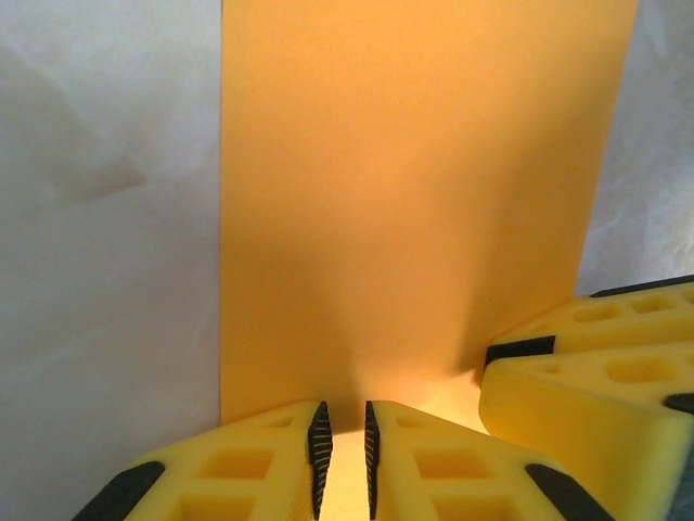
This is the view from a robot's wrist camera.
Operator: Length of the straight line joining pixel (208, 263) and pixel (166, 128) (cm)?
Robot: It comes to 2.2 cm.
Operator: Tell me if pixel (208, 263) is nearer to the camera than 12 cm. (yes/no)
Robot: yes
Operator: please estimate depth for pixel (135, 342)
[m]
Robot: That's 0.070 m.
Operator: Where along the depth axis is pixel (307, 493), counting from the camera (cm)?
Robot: Roughly 7.5 cm from the viewpoint.
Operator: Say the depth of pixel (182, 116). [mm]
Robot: It's about 66 mm away.
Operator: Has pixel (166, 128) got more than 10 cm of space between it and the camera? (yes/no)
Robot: no
